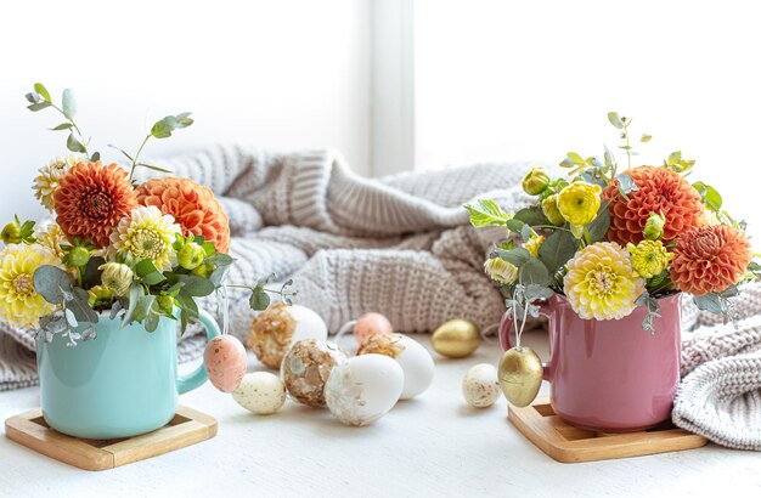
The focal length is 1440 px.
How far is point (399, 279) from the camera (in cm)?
122.6
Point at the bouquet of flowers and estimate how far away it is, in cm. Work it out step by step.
Pixel: (616, 237)
Edge pixels: (473, 225), (748, 242)
Apparent size = √((748 - 473)² + (242 - 225)²) = 276 px
Actual size ≈ 17.1 cm
Distance = focal length · actual size / apparent size = 1440 · 17.1 / 276 = 89.2 cm
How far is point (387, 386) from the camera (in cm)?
95.7
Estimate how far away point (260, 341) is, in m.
1.10
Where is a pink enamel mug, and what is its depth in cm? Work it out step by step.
Pixel: (610, 366)
Edge pixels: (500, 340), (678, 380)
Apparent size = √((678 - 500)² + (380 - 340)²) = 182 px
Actual size ≈ 11.7 cm
Distance = focal length · actual size / apparent size = 1440 · 11.7 / 182 = 92.6 cm
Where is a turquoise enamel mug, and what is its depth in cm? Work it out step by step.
Pixel: (114, 379)
Edge pixels: (41, 399), (219, 333)
Apparent size = √((219 - 41)² + (399 - 333)²) = 190 px
Actual size ≈ 12.0 cm
Distance = focal length · actual size / apparent size = 1440 · 12.0 / 190 = 90.9 cm
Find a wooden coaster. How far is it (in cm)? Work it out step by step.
Pixel: (595, 442)
Edge pixels: (509, 420), (704, 445)
Apparent size = √((704 - 509)² + (445 - 420)²) = 197 px
Actual size ≈ 12.5 cm
Distance = focal length · actual size / apparent size = 1440 · 12.5 / 197 = 91.4 cm
